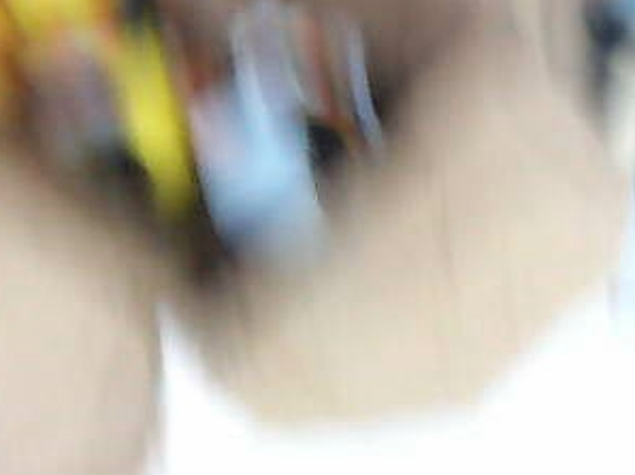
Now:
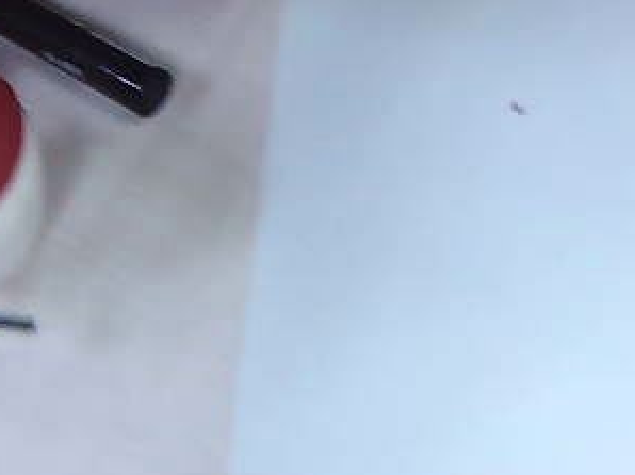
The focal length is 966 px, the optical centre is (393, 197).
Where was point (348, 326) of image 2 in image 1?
out of view
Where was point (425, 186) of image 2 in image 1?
out of view
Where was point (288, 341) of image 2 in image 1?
out of view
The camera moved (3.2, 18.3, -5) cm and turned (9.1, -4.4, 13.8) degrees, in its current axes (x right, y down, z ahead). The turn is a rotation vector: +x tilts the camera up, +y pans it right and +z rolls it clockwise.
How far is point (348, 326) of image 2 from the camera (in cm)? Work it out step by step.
Match in image 1: out of view, so can't triangulate
Depth by eye ≈ 30.2 cm
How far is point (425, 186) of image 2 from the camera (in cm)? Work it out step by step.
Match in image 1: out of view, so can't triangulate
Depth by eye ≈ 32.4 cm
